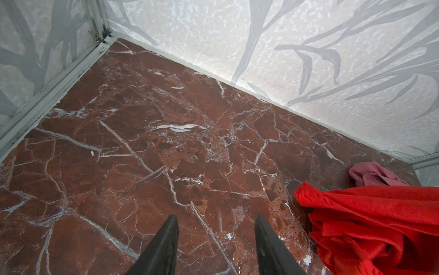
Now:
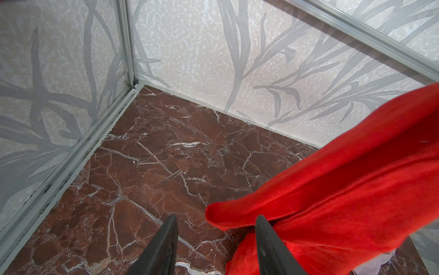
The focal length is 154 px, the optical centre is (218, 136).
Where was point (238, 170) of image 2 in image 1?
[248, 166]
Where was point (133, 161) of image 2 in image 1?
[91, 151]
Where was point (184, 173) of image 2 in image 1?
[170, 171]
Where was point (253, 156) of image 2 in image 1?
[268, 146]
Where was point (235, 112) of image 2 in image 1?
[245, 84]
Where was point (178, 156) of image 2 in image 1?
[163, 144]
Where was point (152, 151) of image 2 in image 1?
[124, 136]
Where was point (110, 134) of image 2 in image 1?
[56, 108]
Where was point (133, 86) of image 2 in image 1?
[102, 40]
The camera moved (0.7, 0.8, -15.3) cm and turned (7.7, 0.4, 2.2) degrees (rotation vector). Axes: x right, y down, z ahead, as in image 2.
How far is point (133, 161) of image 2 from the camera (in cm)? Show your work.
Same point in image 1: (91, 151)
Lens distortion: small
Without the rotation = (91, 151) rotated by (-7.7, -0.4, -2.2) degrees = (87, 178)
Shift in x = 87 - 133 = -46 px
Pixels from centre = 87 - 218 = -131 px
Depth = (focal length * move right - pixels from centre * move ahead) / shift = (154 * 0.7 - (-131) * (-15.3)) / (-46) = (107.8 - 2004.3) / (-46) = -1896.5 / (-46) = 41.2 cm
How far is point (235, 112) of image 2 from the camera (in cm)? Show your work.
Same point in image 1: (245, 84)
Lens distortion: small
Without the rotation = (245, 84) rotated by (-7.7, -0.4, -2.2) degrees = (241, 105)
Shift in y = 105 - 112 = -7 px, too small to triangulate
Estimated depth ≈ 66.8 cm
